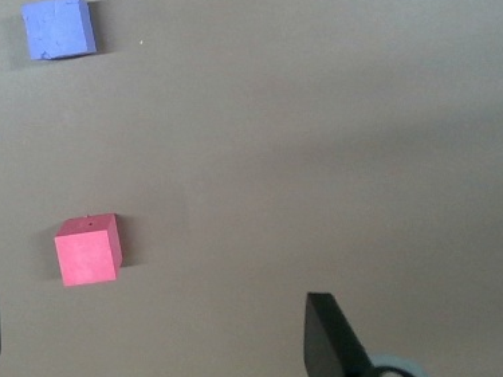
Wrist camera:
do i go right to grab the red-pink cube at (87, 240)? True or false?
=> False
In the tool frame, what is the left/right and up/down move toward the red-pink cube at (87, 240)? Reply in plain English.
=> Aligning the claw with the red-pink cube at (87, 240) in the tool frame takes 98 millimetres left and 101 millimetres down.
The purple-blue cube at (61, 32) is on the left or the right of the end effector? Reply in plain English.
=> For alignment with the purple-blue cube at (61, 32), the direction of travel is left.
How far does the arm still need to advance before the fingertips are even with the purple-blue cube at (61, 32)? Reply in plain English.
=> The forward distance from the fingertips along the gripper's pointing direction to the purple-blue cube at (61, 32) is 393 millimetres.
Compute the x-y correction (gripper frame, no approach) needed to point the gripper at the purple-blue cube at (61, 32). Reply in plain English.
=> The sideways and vertical offset from the gripper's axis to the purple-blue cube at (61, 32) is 121 millimetres left and 125 millimetres up.
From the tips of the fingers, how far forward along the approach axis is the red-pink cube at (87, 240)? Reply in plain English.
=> The forward offset of the red-pink cube at (87, 240) from the gripper's fingertips along the gripper's pointing direction is 403 millimetres.
